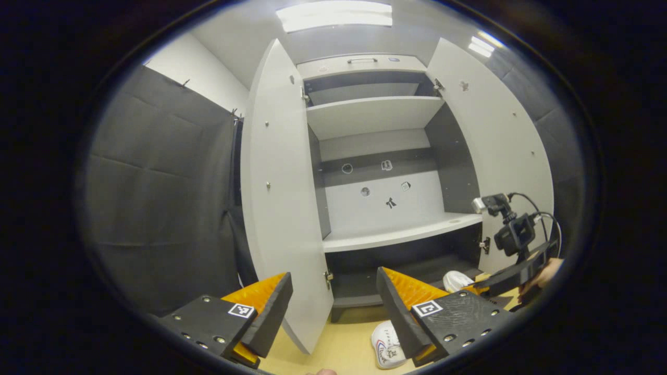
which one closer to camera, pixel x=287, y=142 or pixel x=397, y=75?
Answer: Pixel x=287, y=142.
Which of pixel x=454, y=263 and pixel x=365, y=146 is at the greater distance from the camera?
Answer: Pixel x=365, y=146.
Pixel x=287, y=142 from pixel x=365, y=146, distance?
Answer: 18.5 inches.
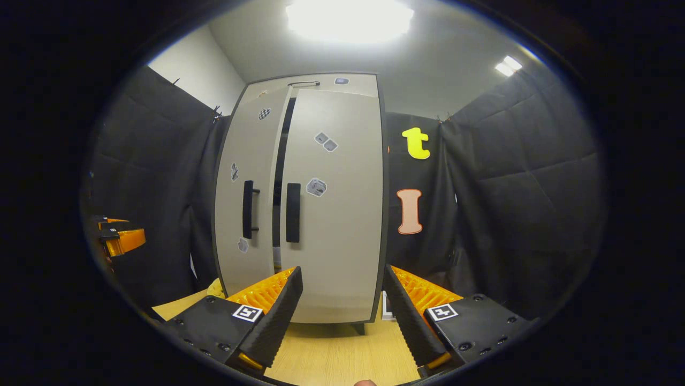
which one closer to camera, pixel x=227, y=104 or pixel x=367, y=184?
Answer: Pixel x=367, y=184.
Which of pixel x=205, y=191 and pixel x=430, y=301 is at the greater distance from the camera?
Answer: Pixel x=205, y=191.
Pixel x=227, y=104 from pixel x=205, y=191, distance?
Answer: 34.3 inches.
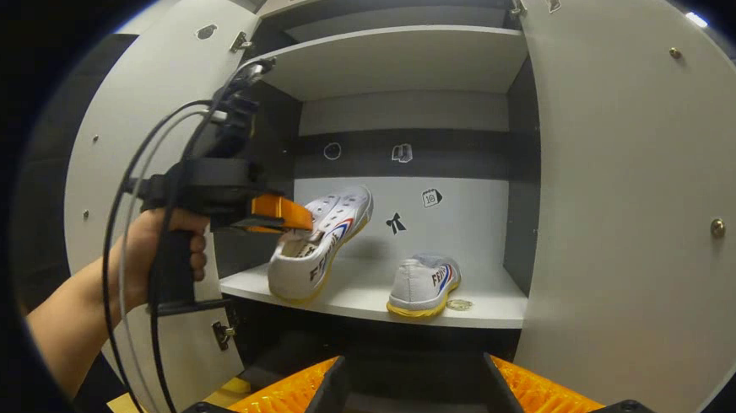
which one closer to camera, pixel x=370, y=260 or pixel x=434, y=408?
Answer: Pixel x=434, y=408.
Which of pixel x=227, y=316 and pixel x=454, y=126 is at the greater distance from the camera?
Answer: Pixel x=454, y=126.
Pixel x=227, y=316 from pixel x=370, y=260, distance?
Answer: 13.0 inches.
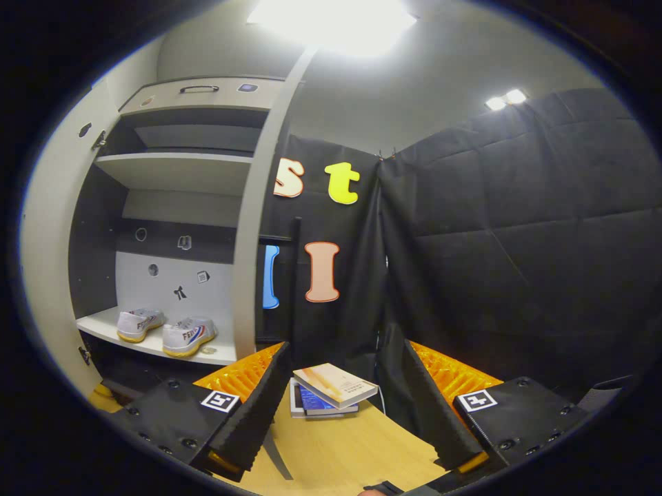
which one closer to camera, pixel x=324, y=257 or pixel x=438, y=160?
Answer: Pixel x=438, y=160.
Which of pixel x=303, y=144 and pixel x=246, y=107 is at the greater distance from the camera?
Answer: Pixel x=303, y=144.
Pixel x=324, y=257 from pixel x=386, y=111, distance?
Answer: 46.1 inches.
